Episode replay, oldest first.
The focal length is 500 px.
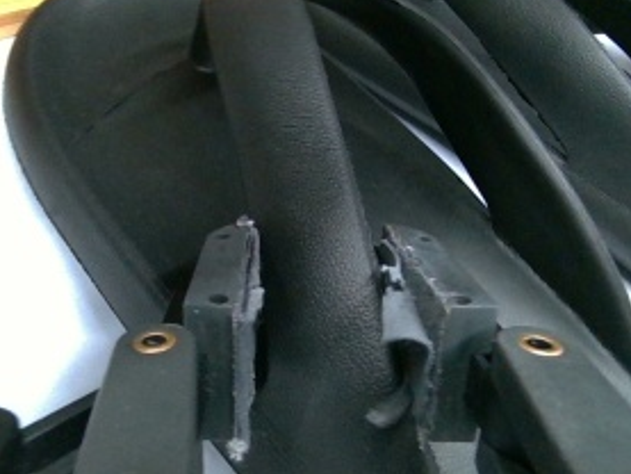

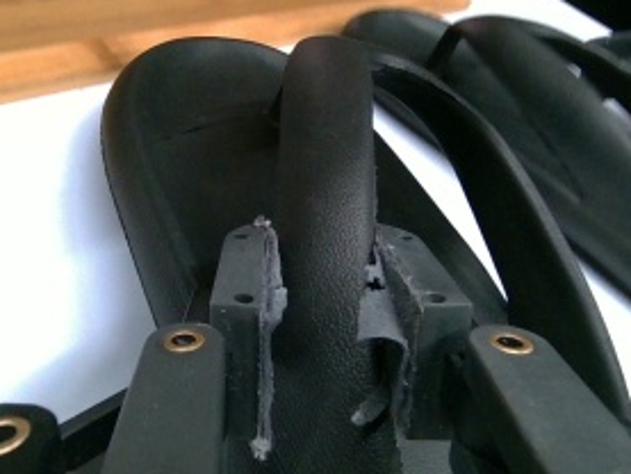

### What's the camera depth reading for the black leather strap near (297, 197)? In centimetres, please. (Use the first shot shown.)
9.3 cm.

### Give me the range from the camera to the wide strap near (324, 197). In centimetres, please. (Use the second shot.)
10.7 cm.

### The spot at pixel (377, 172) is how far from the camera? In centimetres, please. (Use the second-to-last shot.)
18.6 cm.

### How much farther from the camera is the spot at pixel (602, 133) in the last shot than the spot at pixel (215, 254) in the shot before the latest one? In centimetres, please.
13.5 cm.

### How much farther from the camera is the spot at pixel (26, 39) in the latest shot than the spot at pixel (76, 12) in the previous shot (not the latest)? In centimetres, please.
4.5 cm.

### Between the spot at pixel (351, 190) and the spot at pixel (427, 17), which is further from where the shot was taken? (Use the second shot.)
The spot at pixel (427, 17).

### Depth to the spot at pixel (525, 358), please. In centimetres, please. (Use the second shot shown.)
7.0 cm.

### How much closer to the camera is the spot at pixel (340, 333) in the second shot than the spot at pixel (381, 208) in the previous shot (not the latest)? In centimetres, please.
8.4 cm.

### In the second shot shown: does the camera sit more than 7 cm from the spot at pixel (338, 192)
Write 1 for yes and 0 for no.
1

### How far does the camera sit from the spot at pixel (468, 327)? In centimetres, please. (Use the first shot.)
7.7 cm.

